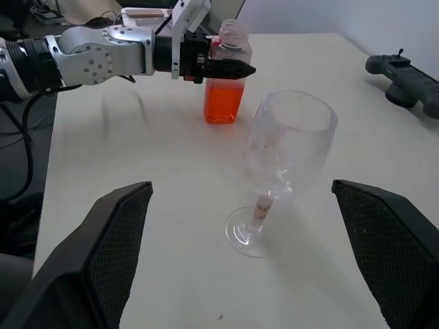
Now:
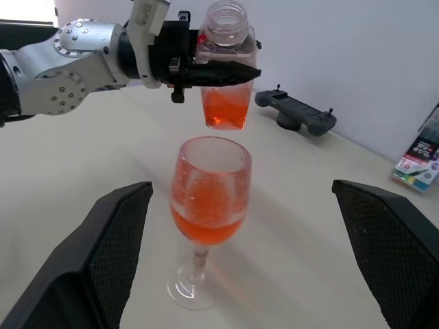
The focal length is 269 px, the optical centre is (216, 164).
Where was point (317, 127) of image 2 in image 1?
[437, 108]
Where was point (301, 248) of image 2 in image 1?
hidden
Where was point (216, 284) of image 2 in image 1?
[270, 240]
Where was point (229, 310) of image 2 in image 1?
[277, 265]
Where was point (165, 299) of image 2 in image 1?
[221, 238]
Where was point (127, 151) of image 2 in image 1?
hidden
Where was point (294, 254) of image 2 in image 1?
hidden
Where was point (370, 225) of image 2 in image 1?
on the gripper
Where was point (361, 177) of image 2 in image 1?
out of view
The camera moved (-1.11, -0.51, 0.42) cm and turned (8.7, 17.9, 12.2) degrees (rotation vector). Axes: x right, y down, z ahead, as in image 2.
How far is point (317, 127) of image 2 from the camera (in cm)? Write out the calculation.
Match in image 1: (437, 108)
Lens distortion: too large to triangulate
Depth by eye: about 61.4 cm
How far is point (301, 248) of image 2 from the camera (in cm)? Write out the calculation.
Match in image 1: hidden, so can't triangulate
Depth by eye: about 37.1 cm
